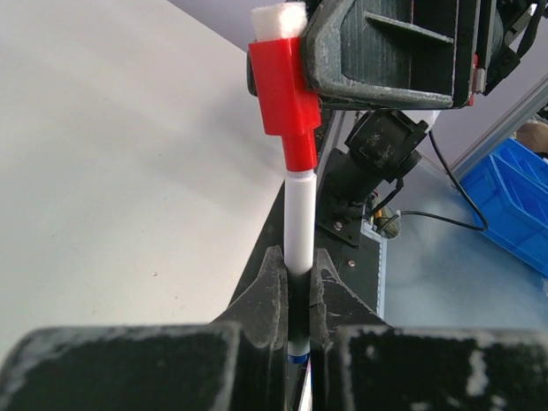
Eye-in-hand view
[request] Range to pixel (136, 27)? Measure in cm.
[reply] 60.2 cm.
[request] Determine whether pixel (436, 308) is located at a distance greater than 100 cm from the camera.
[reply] No.
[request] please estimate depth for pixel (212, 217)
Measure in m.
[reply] 0.415 m.
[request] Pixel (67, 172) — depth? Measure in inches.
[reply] 14.5 in.
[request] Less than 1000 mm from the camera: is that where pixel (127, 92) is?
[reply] Yes.
